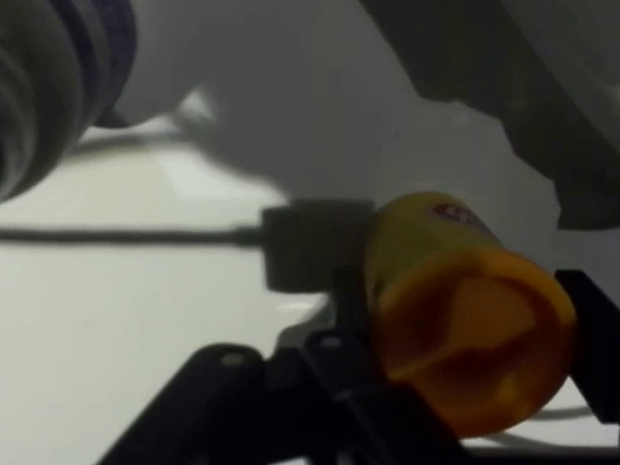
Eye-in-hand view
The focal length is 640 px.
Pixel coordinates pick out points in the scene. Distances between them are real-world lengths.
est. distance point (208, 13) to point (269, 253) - 72 mm.
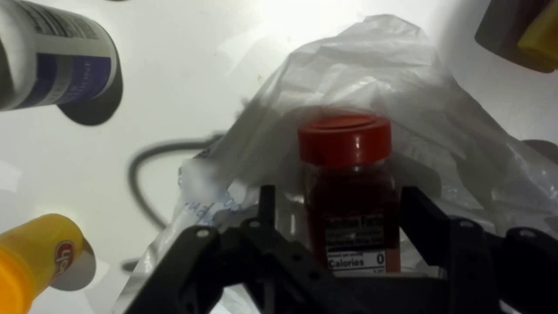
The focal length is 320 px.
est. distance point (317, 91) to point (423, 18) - 63 mm.
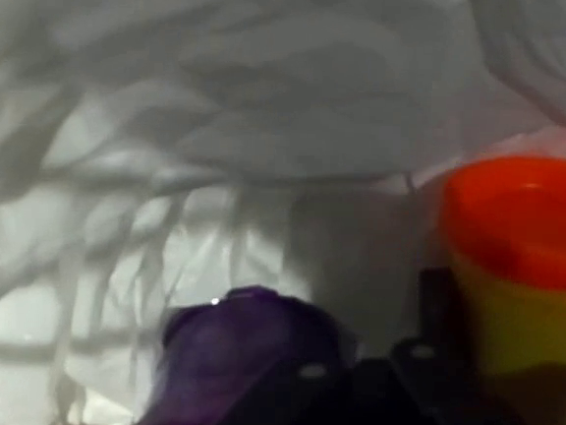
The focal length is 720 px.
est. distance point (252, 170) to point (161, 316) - 44 mm.
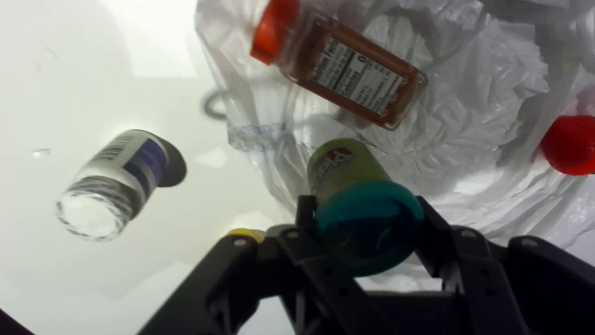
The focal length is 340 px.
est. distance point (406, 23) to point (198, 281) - 210 mm.
